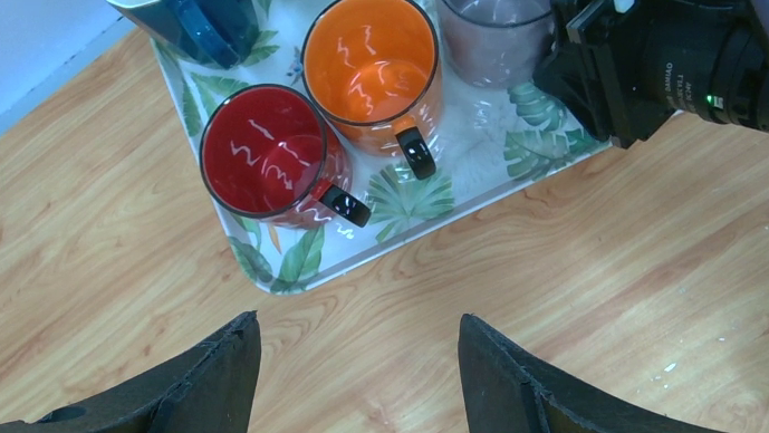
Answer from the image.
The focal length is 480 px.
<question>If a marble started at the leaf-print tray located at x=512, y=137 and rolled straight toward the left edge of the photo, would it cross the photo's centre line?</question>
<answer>yes</answer>
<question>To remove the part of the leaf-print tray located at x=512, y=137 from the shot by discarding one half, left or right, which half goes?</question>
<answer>right</answer>
